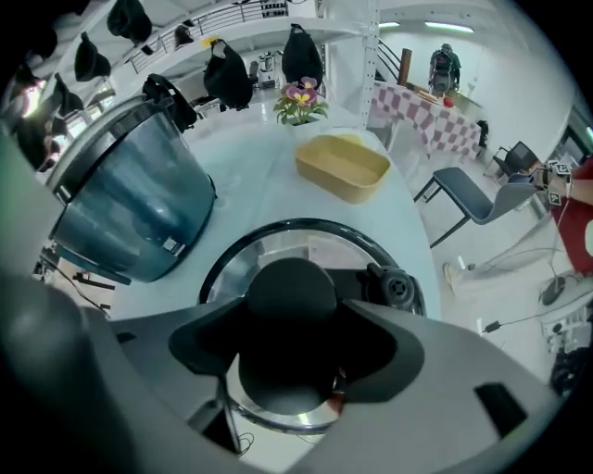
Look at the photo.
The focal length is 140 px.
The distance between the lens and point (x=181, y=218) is 15.3 centimetres.
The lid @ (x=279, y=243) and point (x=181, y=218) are 13.6 centimetres apart.
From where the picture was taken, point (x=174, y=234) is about 14.8 centimetres away.
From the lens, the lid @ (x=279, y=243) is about 15.5 centimetres away.
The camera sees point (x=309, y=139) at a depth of 27.8 centimetres.
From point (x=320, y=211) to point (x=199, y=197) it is 18.8 centimetres.
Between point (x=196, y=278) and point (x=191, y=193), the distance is 12.8 centimetres.
